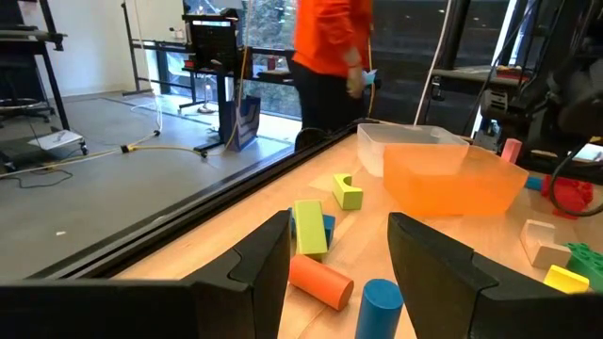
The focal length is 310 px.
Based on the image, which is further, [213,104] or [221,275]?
[213,104]

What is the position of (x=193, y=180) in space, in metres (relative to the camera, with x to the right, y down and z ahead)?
(-0.862, 0.057, 2.371)

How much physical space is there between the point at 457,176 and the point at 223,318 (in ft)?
1.43

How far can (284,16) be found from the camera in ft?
11.19

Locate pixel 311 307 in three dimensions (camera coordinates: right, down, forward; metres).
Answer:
(0.006, 0.124, 0.281)

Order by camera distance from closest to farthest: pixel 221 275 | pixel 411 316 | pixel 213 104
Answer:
1. pixel 221 275
2. pixel 411 316
3. pixel 213 104

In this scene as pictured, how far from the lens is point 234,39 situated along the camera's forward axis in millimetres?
2178

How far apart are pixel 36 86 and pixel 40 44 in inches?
34.34

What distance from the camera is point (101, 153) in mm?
2699

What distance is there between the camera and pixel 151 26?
3861 mm

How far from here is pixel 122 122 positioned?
3.49 m

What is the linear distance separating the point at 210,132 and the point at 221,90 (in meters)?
0.63

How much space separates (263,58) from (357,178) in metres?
2.30

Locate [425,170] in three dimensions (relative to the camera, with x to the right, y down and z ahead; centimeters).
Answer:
(21.6, -0.4, 54.3)

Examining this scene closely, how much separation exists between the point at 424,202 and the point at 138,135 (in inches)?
130.99

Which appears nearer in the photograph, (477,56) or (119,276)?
(119,276)

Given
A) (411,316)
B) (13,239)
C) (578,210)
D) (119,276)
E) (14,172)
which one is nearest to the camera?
(411,316)

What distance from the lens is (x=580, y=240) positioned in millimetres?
402

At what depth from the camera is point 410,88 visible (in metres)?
3.04

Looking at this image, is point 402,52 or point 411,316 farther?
point 402,52

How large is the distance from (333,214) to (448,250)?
36.1 centimetres

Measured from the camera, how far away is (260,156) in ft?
9.44

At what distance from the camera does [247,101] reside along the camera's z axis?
3013 millimetres
